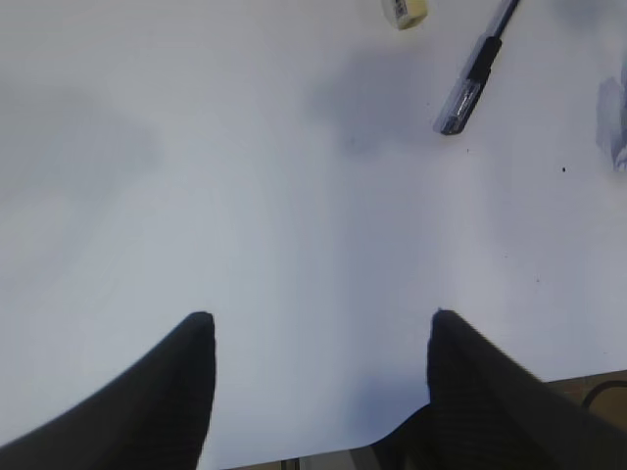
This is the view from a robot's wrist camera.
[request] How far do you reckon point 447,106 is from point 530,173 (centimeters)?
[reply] Close to 7.4 cm.
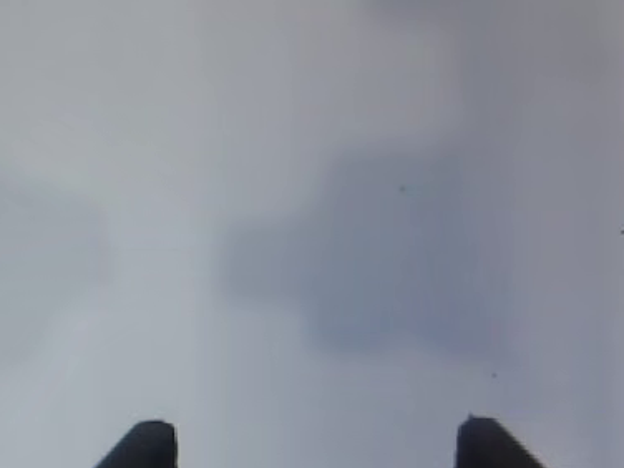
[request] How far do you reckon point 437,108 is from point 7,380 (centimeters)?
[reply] Close to 16.0 cm.
